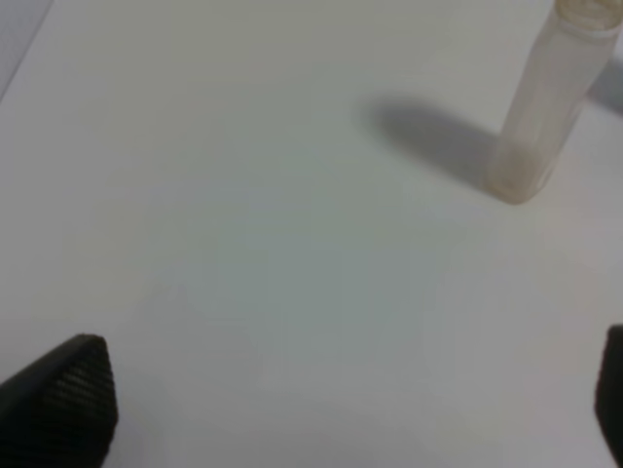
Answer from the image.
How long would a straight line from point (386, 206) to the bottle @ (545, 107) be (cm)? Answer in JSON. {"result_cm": 11.2}
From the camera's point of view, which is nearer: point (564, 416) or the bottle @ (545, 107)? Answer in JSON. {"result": "point (564, 416)"}
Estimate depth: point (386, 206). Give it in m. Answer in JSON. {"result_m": 0.394}
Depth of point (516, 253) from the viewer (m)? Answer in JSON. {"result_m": 0.370}
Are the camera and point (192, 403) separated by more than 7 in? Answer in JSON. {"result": true}
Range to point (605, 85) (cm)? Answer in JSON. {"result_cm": 48.5}
